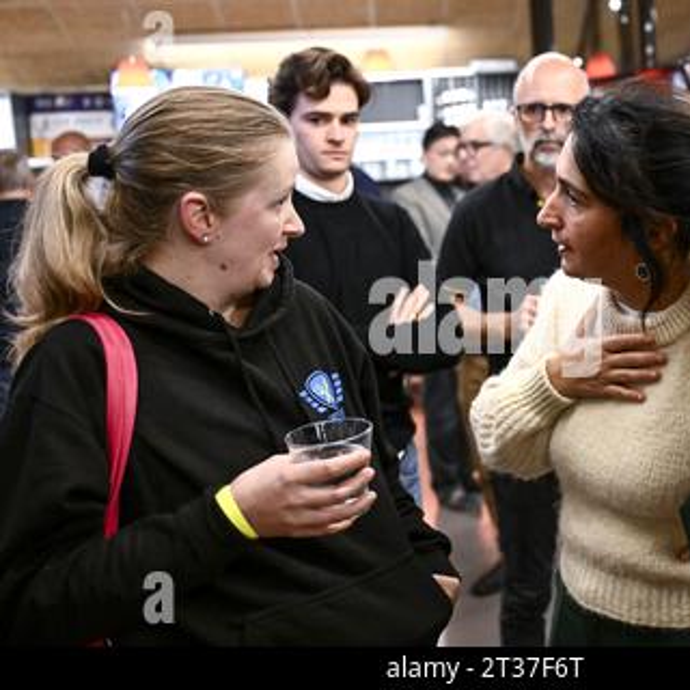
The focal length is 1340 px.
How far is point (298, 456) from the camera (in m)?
1.68
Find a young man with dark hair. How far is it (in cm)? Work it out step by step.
Location: (356, 233)
Endpoints: (300, 52), (417, 497)
Apparent span = √((417 − 300)² + (497 − 52)²) = 460 px
Physical span ≈ 84.3 cm
Depth = focal length × physical span / apparent span = 1340 × 84.3 / 460 = 245.6 cm
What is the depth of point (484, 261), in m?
2.91
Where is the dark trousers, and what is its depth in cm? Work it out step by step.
Location: (527, 555)
Endpoints: (525, 645), (527, 481)
Apparent span = √((527 − 525)² + (645 − 481)²) = 164 px
Physical span ≈ 35.7 cm
Depth = focal length × physical span / apparent span = 1340 × 35.7 / 164 = 291.7 cm
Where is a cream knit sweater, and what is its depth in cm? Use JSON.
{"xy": [637, 443], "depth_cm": 194.6}
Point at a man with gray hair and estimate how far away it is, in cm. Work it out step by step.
Location: (516, 257)
Endpoints: (516, 645), (533, 59)
Apparent span = √((533 − 516)² + (645 − 59)²) = 586 px
Physical span ≈ 127.5 cm
Depth = focal length × physical span / apparent span = 1340 × 127.5 / 586 = 291.6 cm
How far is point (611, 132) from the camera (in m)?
1.93
